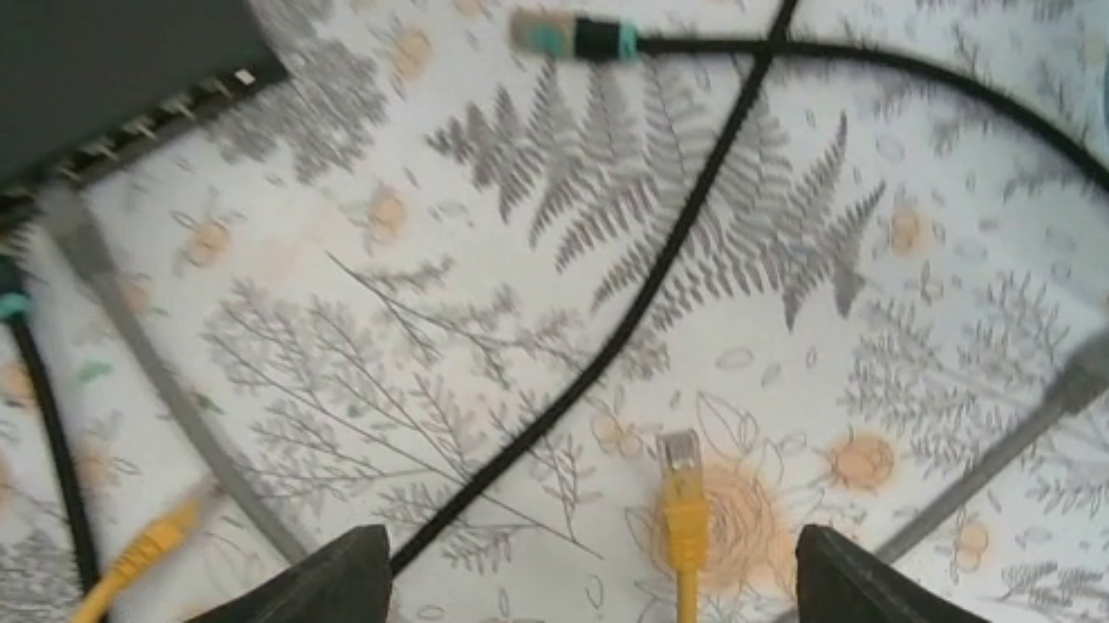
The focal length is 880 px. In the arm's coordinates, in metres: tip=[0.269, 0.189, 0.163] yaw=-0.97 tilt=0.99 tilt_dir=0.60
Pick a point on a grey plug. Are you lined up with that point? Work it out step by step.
Grey plug: pixel (72, 220)
Where the gripper would land if it went straight down: (598, 543)
Gap right in the image ~ -0.173 m
Gap up in the image ~ 0.105 m
Image right, in the arm's axes = (cos(yaw), sin(yaw)) = (cos(-0.97), sin(-0.97)) = (0.565, -0.825)
Image up, in the arm's axes = (-sin(yaw), cos(yaw)) = (0.825, 0.565)
Move = gap right * image right + gap up * image up = -0.173 * (0.565, -0.825) + 0.105 * (0.825, 0.565) = (-0.011, 0.202) m
Goal = tip + move = (0.269, 0.189) + (-0.011, 0.202) = (0.258, 0.391) m
Distance to move = sqrt((-0.011)**2 + 0.202**2) = 0.202 m
Lined up (within 0.02 m)? 0.202 >= 0.02, so no
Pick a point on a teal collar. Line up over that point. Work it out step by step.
Teal collar: pixel (5, 303)
Where the gripper would land if it went straight down: (598, 543)
Gap right in the image ~ -0.193 m
Gap up in the image ~ 0.076 m
Image right, in the arm's axes = (cos(yaw), sin(yaw)) = (cos(-0.97), sin(-0.97)) = (0.565, -0.825)
Image up, in the arm's axes = (-sin(yaw), cos(yaw)) = (0.825, 0.565)
Move = gap right * image right + gap up * image up = -0.193 * (0.565, -0.825) + 0.076 * (0.825, 0.565) = (-0.046, 0.202) m
Goal = tip + move = (0.269, 0.189) + (-0.046, 0.202) = (0.223, 0.391) m
Distance to move = sqrt((-0.046)**2 + 0.202**2) = 0.207 m
Already lined up (within 0.02 m)? 0.207 >= 0.02, so no
